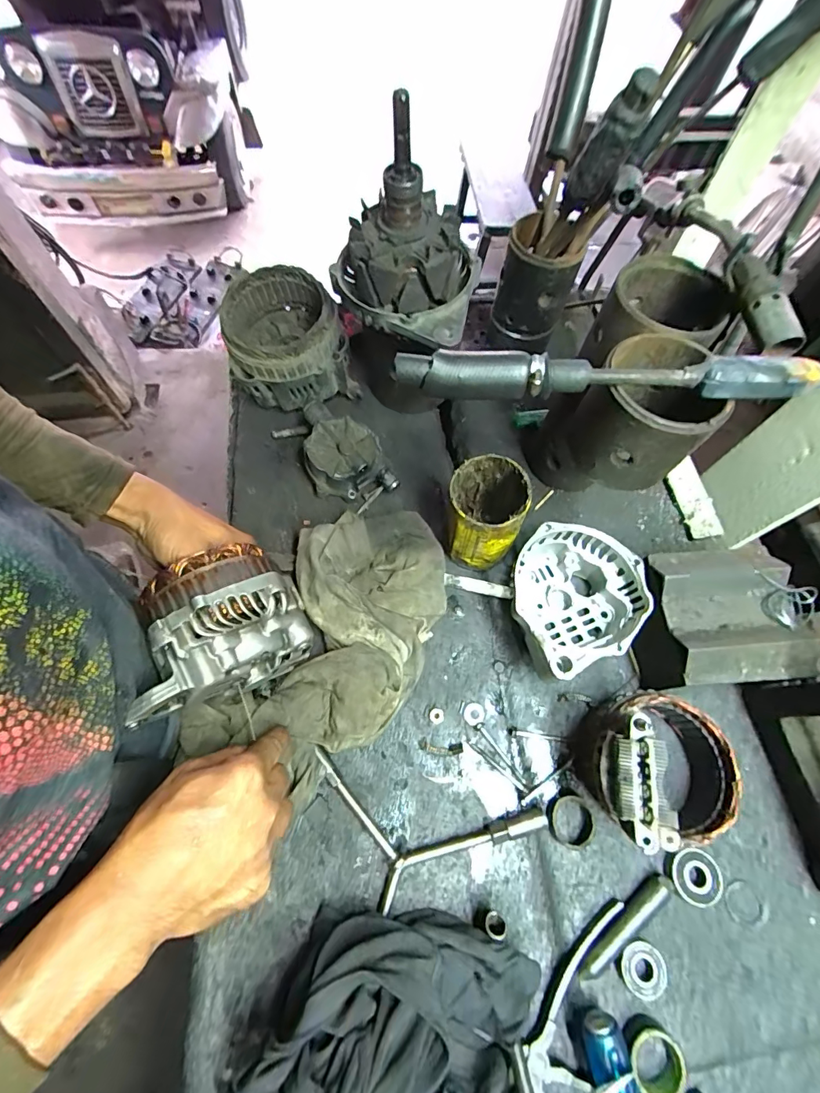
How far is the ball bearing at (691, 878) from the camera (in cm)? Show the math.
Edges: (683, 849), (711, 906)
Real size across the line of sight ≈ 5.4 cm
Apparent size = sqrt((711 - 683)^2 + (906 - 849)^2) = 64 px
Focal length ≈ 440 px
Distance from the camera = focal length * real size / apparent size = 440 * 5.4 / 64 = 37.1 cm
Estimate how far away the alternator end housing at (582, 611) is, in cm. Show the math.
Edges: (567, 523), (567, 680)
Real size across the line of sight ≈ 15.5 cm
Apparent size = 680 - 523 = 157 px
Distance from the camera = focal length * real size / apparent size = 440 * 15.5 / 157 = 43.4 cm
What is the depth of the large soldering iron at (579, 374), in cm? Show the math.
Edges: (391, 374), (819, 374)
Real size across the line of sight ≈ 28.1 cm
Apparent size = 819 - 391 = 428 px
Distance from the camera = focal length * real size / apparent size = 440 * 28.1 / 428 = 28.9 cm
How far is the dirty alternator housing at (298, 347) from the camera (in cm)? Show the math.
Edges: (265, 267), (299, 411)
Real size across the line of sight ≈ 18.1 cm
Apparent size = sqrt((299 - 265)^2 + (411 - 267)^2) = 148 px
Distance from the camera = focal length * real size / apparent size = 440 * 18.1 / 148 = 53.8 cm
